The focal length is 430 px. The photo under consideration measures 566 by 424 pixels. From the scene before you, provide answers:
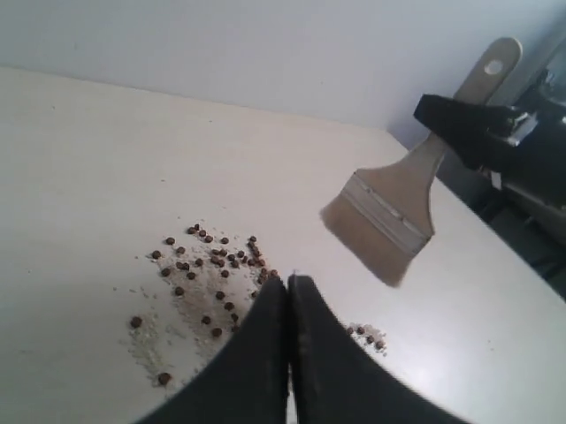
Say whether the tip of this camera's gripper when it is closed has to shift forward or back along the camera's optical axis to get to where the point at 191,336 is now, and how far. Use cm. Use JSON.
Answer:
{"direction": "forward", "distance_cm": 23.6}

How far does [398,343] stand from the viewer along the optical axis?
491 mm

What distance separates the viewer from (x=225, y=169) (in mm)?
578

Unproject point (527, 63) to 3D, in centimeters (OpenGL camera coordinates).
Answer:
(71.9, 37.7, -128.6)

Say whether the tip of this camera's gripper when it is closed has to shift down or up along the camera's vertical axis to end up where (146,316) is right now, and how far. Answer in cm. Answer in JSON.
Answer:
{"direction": "down", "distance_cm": 6.8}

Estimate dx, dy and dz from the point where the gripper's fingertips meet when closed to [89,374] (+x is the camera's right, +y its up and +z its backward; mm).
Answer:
(-129, -90, -173)

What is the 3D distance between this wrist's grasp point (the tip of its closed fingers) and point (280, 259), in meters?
0.377

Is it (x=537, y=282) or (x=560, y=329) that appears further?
(x=537, y=282)

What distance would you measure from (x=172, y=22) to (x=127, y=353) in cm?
43.0

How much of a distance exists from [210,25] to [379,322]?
451 millimetres

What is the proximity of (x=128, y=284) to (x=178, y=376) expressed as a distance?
0.087 metres

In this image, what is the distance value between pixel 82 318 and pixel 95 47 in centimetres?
36.4

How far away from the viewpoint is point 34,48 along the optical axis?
0.507 m

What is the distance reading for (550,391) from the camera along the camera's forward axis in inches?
23.04

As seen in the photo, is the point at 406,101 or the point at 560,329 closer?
the point at 560,329

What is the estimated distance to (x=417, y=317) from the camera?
21.70 inches

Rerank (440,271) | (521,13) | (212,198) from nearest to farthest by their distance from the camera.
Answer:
(212,198) → (440,271) → (521,13)

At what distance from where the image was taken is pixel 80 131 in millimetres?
483

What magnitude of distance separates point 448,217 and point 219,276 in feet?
2.000

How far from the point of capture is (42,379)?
27.5cm

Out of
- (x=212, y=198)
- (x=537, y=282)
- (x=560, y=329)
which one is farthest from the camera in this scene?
(x=537, y=282)

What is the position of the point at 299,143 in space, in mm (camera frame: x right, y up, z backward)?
(32, 86, -773)

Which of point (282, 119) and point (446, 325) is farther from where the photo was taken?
point (282, 119)

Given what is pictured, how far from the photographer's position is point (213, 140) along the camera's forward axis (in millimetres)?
620

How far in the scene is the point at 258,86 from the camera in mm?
750

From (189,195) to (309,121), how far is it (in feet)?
1.470

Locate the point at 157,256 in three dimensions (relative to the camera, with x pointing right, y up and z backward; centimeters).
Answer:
(-11.3, -5.9, -39.8)
